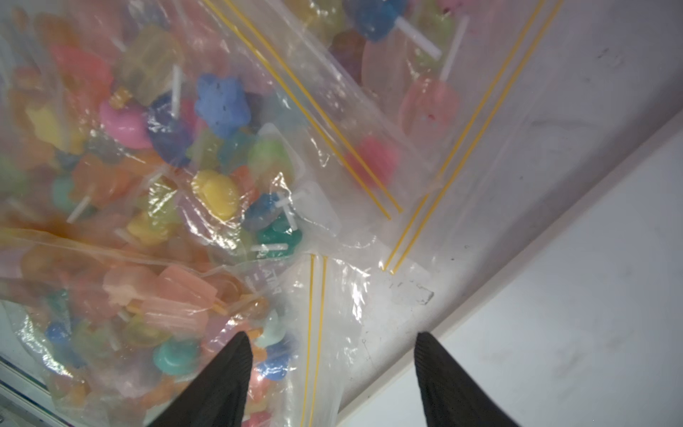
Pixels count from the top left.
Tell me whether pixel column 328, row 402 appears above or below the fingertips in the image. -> below
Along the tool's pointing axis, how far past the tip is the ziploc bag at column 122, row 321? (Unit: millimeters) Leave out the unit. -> 23
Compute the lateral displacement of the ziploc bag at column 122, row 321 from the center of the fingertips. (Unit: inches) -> left: 4.3
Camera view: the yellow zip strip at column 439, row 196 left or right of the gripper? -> right
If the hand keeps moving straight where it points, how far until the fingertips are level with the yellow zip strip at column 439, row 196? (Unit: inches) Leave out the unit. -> 1.5
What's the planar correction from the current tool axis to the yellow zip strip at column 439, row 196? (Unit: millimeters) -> right: 47; up: 43
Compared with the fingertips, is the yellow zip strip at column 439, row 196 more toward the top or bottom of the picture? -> top
